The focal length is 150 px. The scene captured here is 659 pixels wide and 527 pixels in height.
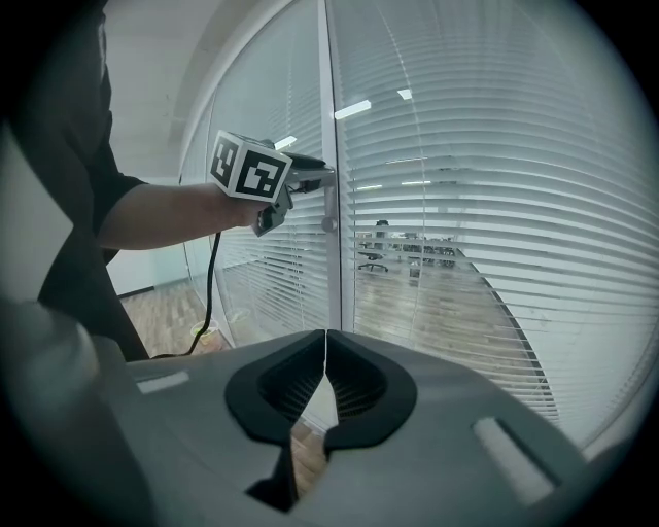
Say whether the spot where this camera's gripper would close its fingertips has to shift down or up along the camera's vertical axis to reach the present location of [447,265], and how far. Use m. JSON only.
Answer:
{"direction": "up", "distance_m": 0.047}

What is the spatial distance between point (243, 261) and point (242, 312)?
9.99 inches

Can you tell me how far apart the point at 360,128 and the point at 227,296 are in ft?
2.77

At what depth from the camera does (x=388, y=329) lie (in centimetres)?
22.5

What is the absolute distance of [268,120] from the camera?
302 millimetres

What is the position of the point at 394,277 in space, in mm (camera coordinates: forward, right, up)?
(207, 90, -24)

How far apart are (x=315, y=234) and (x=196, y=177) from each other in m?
1.19

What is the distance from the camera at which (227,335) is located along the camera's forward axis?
890 mm

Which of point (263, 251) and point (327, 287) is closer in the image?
point (327, 287)

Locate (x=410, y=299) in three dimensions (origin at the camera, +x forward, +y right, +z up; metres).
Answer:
(0.199, 0.110, -0.054)

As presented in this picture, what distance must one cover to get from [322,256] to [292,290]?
0.13m

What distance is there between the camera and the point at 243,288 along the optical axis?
527mm

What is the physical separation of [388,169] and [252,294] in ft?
1.68

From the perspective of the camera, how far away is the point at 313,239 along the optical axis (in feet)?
0.91

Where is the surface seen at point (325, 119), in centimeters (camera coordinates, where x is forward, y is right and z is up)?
(20.7, -0.8, 23.4)

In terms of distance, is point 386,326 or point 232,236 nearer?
point 386,326

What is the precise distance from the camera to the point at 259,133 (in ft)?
1.08

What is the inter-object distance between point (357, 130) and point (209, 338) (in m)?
1.24

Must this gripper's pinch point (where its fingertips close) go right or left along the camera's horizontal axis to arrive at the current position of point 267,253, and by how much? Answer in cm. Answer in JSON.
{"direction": "left", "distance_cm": 15.6}

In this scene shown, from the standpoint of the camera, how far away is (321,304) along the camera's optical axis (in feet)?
0.97

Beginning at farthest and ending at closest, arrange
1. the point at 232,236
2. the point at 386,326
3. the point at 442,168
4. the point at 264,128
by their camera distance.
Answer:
the point at 232,236, the point at 264,128, the point at 386,326, the point at 442,168

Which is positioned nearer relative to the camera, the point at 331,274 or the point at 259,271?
the point at 331,274

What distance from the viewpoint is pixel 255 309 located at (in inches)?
19.44

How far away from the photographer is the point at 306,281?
0.31 meters

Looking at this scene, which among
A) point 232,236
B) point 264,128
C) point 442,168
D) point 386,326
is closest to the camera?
point 442,168

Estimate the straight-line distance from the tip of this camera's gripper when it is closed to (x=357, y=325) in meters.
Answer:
0.17

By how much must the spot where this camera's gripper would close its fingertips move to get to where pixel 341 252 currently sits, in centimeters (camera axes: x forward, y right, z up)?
(13.9, 2.4, 6.5)
